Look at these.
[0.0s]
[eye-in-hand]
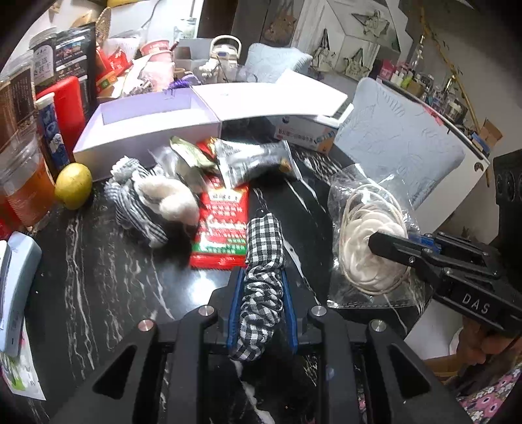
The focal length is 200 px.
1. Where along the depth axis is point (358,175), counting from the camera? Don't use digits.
Sixteen centimetres.
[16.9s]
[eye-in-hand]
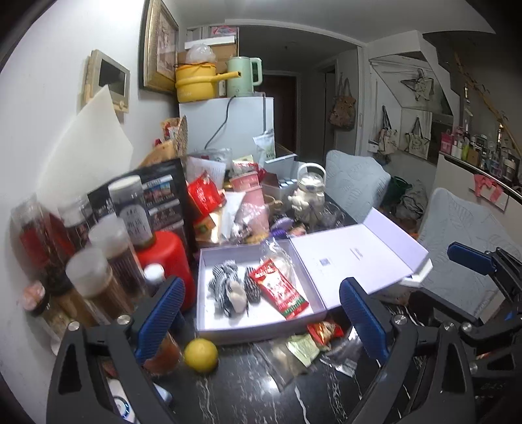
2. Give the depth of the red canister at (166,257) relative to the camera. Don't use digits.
Thirty centimetres.
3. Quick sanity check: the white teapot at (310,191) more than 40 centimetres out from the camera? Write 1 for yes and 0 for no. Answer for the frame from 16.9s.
1
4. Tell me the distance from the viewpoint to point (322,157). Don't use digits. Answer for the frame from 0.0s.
Thirty-seven centimetres.
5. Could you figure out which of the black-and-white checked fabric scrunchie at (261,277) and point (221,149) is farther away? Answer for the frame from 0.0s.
Point (221,149).
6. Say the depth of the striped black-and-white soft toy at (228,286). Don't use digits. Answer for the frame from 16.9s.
Thirty-six centimetres.
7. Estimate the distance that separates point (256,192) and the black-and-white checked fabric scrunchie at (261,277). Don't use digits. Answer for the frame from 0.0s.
Seventeen centimetres.
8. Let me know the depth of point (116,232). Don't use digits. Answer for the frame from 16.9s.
Twenty-one centimetres.
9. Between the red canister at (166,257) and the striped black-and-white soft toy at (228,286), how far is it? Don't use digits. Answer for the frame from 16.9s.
Thirteen centimetres.
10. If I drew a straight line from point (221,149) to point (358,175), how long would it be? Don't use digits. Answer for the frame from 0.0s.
Seventeen centimetres.
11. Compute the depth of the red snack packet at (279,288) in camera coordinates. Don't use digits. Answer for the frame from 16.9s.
Forty centimetres.
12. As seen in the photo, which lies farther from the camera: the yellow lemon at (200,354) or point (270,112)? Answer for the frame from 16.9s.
Point (270,112).
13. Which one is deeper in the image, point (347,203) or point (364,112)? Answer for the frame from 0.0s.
Point (364,112).
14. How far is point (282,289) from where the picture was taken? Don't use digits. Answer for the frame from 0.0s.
Ten centimetres.
